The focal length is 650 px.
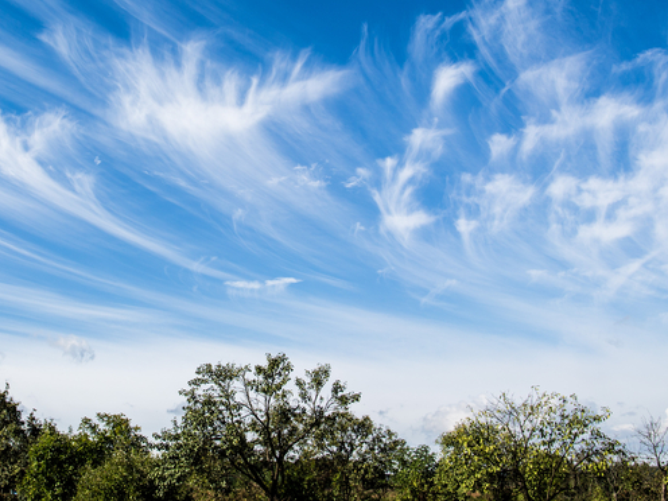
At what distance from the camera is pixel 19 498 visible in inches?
1449

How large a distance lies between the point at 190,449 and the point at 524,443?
389 inches

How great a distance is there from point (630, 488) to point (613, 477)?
271 cm

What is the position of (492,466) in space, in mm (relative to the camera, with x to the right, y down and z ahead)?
(4380, 6276, 21322)

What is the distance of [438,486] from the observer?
33.6 m

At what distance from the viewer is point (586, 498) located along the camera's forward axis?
36099 mm

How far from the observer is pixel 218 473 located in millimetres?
20205

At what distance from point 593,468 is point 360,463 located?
6.92 m

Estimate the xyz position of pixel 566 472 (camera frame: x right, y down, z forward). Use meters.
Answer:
(6.67, 6.55, 22.18)

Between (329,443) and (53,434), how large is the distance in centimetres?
1704

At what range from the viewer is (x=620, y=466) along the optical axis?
37.8 metres

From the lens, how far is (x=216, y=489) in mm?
21201

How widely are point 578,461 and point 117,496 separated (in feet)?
48.8

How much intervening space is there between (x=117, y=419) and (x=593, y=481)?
22.4 m

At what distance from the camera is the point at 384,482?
80.4 feet

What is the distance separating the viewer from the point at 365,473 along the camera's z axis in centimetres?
2337

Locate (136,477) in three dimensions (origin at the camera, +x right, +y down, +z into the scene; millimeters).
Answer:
(-6946, 7794, 22729)

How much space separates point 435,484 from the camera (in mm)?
34095
